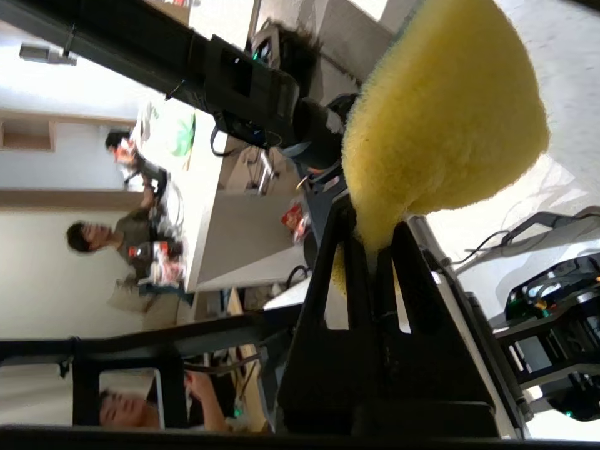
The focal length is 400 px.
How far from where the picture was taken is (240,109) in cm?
45.6

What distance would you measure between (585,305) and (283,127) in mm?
811

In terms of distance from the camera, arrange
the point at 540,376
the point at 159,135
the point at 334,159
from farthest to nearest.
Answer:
1. the point at 159,135
2. the point at 540,376
3. the point at 334,159

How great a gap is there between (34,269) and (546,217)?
4.521 m

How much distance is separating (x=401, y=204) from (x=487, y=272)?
110.7cm

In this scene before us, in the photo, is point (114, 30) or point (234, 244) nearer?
point (114, 30)

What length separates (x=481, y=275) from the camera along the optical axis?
3.641 feet

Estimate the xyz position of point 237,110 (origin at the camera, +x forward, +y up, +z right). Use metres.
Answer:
(0.454, 0.126, -0.069)

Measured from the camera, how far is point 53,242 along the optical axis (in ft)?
13.439

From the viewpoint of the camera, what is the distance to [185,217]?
172.0 cm

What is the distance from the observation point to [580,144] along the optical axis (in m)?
0.310

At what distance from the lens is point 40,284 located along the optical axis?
4.179 m

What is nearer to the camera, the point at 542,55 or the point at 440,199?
the point at 440,199

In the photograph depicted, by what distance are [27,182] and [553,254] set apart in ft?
15.549

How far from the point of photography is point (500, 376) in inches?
17.56

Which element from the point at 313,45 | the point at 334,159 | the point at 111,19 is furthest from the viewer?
the point at 313,45

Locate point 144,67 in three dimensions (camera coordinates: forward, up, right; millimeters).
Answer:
(404, 154, -151)

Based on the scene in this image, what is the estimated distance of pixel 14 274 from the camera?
13.298ft

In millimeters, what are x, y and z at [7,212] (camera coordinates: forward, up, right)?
(3869, 112, -2691)

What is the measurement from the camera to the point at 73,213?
408.2 centimetres

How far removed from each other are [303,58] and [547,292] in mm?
1795

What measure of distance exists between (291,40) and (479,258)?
164.2cm

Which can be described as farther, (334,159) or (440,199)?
(334,159)
